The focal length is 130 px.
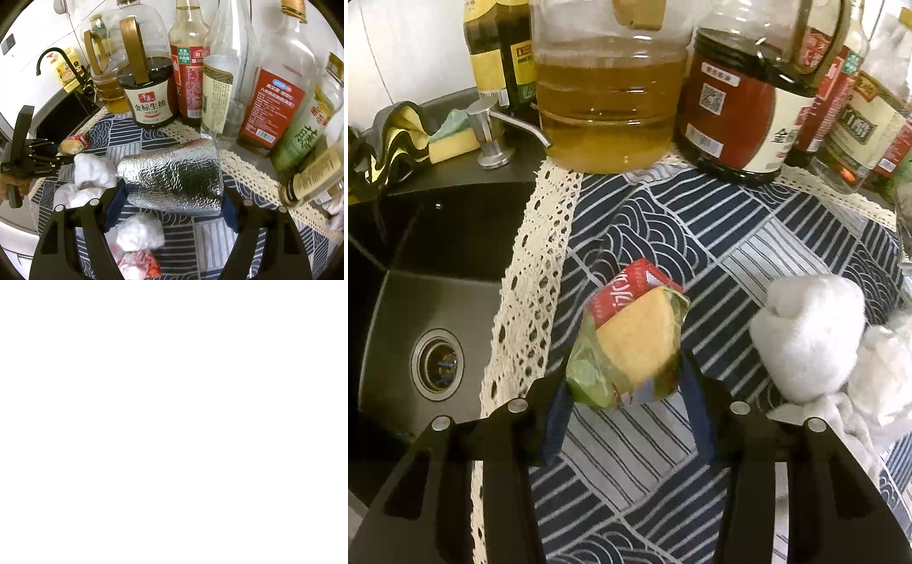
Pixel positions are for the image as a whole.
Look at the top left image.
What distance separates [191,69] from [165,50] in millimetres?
75

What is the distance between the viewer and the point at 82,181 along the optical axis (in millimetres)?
160

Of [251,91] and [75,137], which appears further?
[75,137]

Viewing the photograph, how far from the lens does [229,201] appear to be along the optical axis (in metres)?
0.077

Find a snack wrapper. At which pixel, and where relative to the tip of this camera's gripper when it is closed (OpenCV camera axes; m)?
[72, 144], offset (-0.203, -0.033, 0.089)

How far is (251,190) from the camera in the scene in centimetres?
16.2

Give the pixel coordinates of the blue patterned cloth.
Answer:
(151, 138)

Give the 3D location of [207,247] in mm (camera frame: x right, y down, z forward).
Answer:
(49, 137, 129)

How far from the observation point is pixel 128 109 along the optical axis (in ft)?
0.976

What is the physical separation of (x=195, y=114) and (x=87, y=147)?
0.791 ft

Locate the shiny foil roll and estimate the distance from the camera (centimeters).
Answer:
(174,179), 9.0 centimeters

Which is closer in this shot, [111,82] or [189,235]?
[189,235]

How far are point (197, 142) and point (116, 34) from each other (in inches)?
9.46

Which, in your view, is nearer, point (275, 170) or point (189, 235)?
point (189, 235)

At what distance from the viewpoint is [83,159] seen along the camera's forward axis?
0.561ft

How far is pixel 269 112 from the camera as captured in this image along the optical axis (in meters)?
0.125

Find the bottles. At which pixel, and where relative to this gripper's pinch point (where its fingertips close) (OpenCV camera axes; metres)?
(217, 90), offset (0.048, -0.091, -0.004)

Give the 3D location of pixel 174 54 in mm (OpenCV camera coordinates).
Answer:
(6, -116, 146)

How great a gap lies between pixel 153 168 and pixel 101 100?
0.366 metres

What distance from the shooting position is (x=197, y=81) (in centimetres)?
16.6

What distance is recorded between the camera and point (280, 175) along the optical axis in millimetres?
161
